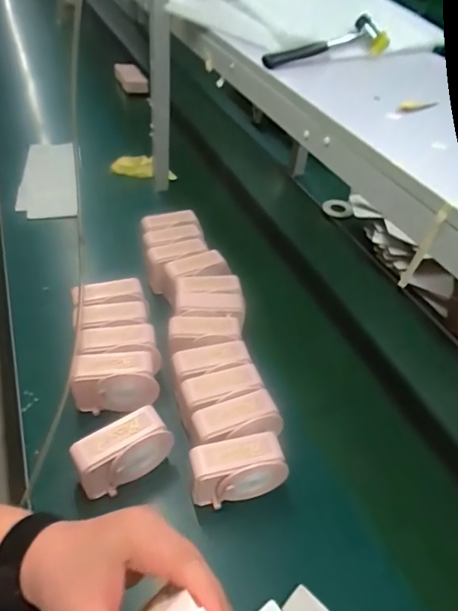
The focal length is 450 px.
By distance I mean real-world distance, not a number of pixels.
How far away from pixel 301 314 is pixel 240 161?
0.609 meters

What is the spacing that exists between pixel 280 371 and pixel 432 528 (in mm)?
1170

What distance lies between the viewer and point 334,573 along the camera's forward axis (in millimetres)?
647

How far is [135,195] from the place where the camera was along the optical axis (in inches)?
51.56

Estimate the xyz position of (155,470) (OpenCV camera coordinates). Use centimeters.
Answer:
(-11.3, 25.3, 68.4)

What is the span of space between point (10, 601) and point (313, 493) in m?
0.487

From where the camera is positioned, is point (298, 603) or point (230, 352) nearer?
point (298, 603)

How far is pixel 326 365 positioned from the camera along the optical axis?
1757 millimetres

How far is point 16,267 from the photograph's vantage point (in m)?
1.149

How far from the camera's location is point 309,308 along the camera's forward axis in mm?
1690

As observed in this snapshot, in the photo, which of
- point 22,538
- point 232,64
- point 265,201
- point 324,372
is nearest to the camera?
point 22,538

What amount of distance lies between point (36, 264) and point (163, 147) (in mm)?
442

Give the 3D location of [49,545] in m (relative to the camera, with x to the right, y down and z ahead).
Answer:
(-0.122, 0.163, 0.302)

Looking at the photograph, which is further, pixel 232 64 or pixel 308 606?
pixel 232 64

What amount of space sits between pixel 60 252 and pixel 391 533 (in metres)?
0.949

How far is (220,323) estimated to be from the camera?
76.8 centimetres

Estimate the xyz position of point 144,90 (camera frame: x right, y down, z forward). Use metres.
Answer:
(-0.289, -0.732, 1.517)

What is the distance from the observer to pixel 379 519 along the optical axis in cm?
66.7

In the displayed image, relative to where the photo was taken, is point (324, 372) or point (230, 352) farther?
point (324, 372)

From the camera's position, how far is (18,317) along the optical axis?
1.173 metres

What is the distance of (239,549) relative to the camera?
26.24 inches

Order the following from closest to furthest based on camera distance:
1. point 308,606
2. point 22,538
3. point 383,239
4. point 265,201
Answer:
point 22,538 < point 308,606 < point 383,239 < point 265,201

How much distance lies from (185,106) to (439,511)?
1.278m
